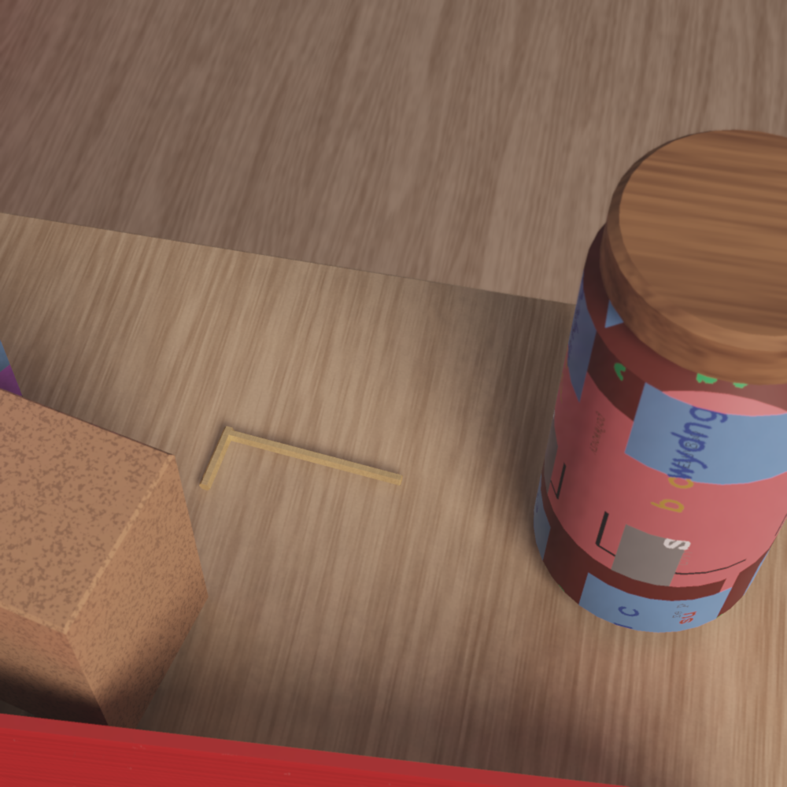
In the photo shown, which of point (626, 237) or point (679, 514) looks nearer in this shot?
point (626, 237)

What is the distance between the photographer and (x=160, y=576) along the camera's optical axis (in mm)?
312

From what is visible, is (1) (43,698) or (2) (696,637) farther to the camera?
(2) (696,637)

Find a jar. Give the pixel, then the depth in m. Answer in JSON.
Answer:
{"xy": [674, 389], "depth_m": 0.260}

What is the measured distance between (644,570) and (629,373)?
0.235 feet

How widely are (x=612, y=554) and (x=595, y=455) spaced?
35 mm

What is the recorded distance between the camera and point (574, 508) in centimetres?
31.9

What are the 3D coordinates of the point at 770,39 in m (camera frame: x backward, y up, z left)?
(-1.763, 0.469, -0.500)

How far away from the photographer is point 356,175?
161.8 centimetres

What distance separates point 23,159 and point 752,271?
1.492 meters

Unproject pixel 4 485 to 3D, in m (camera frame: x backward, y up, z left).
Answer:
(-0.288, -0.020, 0.084)

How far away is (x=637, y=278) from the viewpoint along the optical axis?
252mm

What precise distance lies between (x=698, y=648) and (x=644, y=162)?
14.2 cm

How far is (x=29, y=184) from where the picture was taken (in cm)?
160.3

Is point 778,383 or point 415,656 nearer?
point 778,383

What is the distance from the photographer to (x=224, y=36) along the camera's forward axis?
1.753m

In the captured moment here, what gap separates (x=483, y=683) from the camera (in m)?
0.342

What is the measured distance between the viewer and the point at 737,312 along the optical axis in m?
0.247
